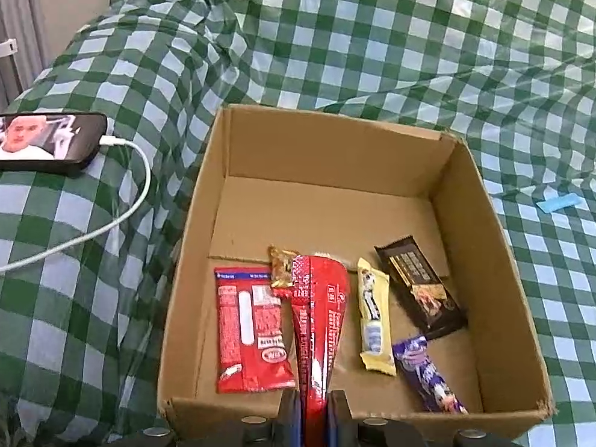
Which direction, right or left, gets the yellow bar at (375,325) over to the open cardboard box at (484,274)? right
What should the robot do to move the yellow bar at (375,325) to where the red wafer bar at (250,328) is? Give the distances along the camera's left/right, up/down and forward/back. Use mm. left: 110 mm, down: 2 mm and back: 4 mm
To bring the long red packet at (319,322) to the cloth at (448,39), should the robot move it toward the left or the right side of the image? right
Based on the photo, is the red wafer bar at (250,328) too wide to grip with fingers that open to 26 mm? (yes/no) yes
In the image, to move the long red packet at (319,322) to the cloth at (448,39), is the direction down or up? up
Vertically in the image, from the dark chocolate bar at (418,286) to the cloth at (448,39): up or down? up
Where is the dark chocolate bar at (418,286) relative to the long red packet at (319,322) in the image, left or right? right
